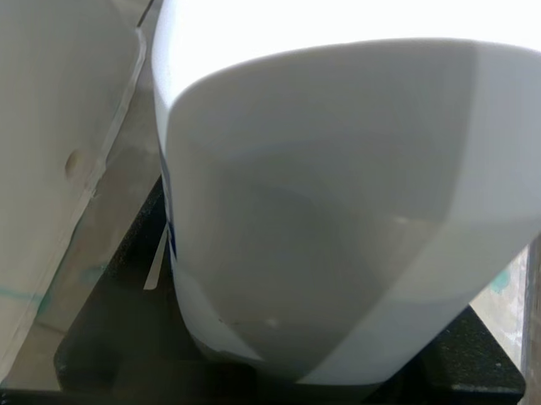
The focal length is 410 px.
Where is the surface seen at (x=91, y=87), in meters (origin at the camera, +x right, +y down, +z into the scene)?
(-0.124, -0.080, 0.266)

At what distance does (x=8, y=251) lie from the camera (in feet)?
0.750

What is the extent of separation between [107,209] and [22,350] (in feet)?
0.344

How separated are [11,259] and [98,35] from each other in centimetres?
15.9

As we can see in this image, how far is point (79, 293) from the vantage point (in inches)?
9.84

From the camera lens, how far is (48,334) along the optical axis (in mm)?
243

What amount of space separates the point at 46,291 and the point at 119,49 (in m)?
0.179

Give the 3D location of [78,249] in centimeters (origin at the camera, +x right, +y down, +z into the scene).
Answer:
(-13.1, 3.2, 26.1)

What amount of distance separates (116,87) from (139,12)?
0.078 metres

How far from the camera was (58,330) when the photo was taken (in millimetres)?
243

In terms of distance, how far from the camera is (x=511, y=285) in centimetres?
29.2

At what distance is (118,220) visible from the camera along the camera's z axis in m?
0.268

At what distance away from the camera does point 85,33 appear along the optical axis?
0.253 meters

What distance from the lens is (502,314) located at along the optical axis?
0.285 meters

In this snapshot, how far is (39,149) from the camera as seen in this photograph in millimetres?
236

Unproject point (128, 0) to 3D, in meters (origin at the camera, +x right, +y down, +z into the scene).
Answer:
(-0.119, -0.170, 0.323)
